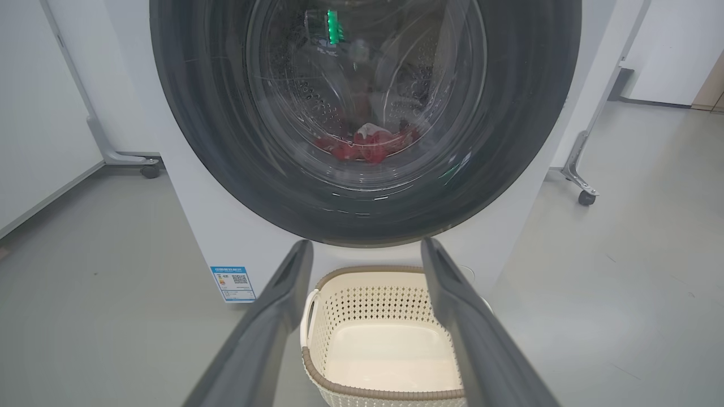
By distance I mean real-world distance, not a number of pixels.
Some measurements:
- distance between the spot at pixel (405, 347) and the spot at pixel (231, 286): 37 cm.
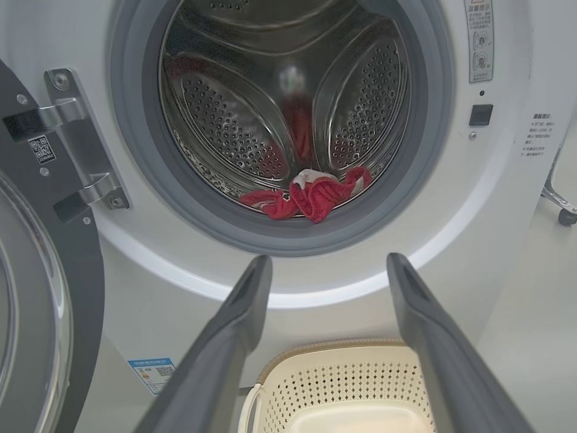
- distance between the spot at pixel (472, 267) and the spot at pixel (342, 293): 18 cm.
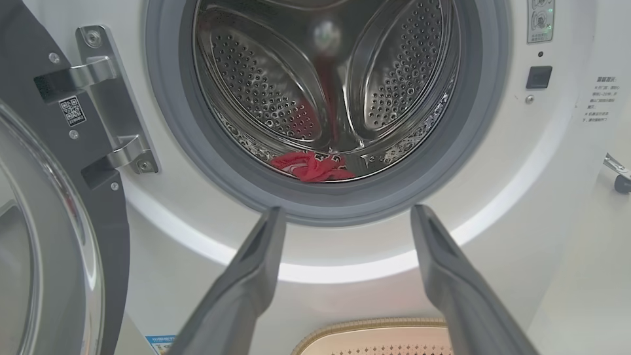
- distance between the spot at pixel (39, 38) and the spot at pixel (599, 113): 45 cm.
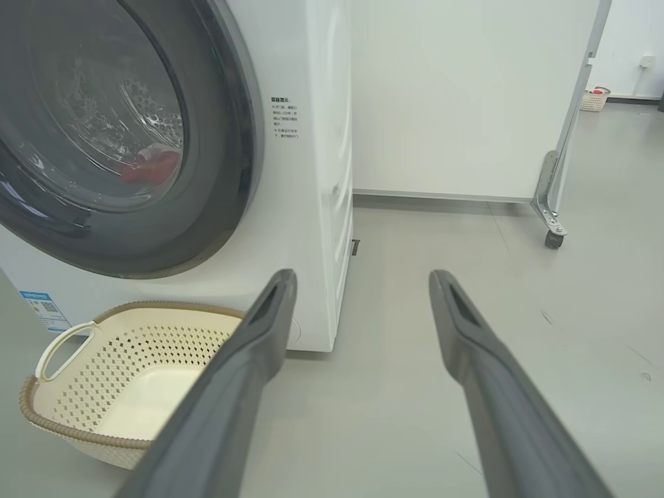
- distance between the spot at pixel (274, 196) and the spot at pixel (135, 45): 24 cm.
